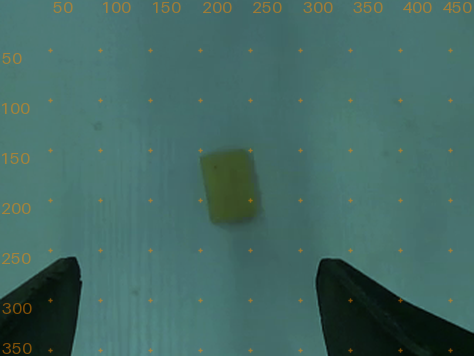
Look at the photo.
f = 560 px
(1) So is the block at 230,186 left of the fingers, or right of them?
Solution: right
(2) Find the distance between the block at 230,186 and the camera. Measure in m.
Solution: 0.260 m
